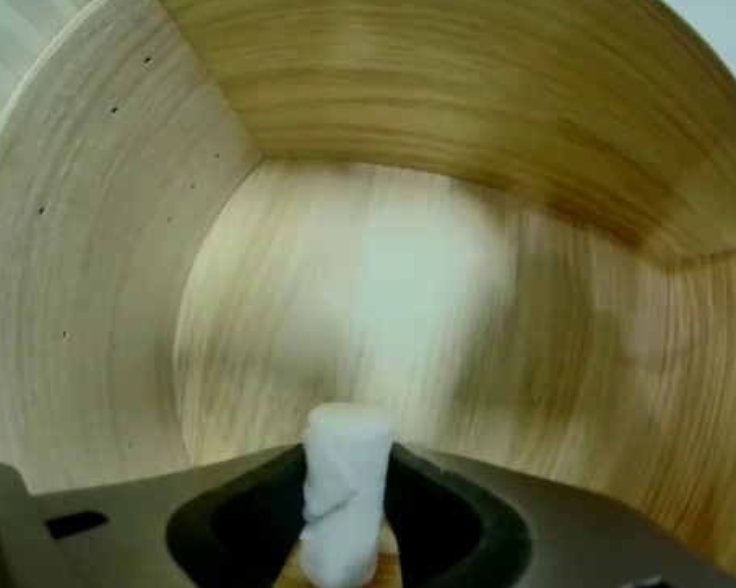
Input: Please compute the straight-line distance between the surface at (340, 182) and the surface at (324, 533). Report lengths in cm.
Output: 16.2 cm.
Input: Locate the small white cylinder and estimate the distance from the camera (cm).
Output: (345, 484), 7.9 cm
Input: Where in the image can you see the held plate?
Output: Held plate not visible.
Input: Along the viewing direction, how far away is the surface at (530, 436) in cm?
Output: 9.3 cm.
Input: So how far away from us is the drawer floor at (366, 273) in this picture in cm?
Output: 10.8 cm.
